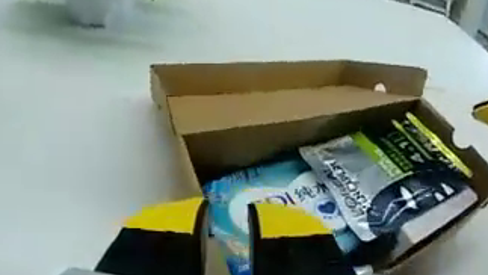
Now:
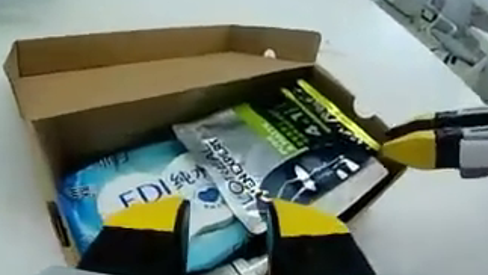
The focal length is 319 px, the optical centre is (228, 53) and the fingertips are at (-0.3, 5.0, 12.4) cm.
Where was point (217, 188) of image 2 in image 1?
[335, 202]
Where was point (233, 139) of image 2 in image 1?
[350, 162]
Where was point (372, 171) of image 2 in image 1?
[465, 196]
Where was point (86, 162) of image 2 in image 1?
[220, 174]
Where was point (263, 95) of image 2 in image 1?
[375, 125]
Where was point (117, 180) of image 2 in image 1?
[247, 191]
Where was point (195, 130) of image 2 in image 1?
[318, 153]
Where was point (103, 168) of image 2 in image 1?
[235, 180]
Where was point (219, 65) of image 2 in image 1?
[336, 97]
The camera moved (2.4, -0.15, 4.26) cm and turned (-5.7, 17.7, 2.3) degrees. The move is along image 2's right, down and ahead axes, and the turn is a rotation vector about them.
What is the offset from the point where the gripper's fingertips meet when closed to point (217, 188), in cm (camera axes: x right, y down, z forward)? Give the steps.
Match in image 1: (335, 202)
Lens distortion: too large to triangulate
Depth by eye ≈ 21.8 cm
Right of the camera ≈ -0.8 cm
Down from the camera ≈ 9.8 cm
From the fingertips = (right, down, depth) − fingertips = (-0.8, 9.8, 21.8) − (-0.3, 5.0, 12.4) = (-0.5, 4.8, 9.4) cm
Is that point where the fingertips would close? no
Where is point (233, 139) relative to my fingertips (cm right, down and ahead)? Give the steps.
Match in image 1: (350, 162)
Lens distortion: too large to triangulate
Depth by eye ≈ 25.9 cm
Right of the camera ≈ 0.4 cm
Down from the camera ≈ 7.2 cm
From the fingertips = (right, down, depth) − fingertips = (0.4, 7.2, 25.9) − (-0.3, 5.0, 12.4) = (0.7, 2.2, 13.5) cm
Is that point where the fingertips would close? no
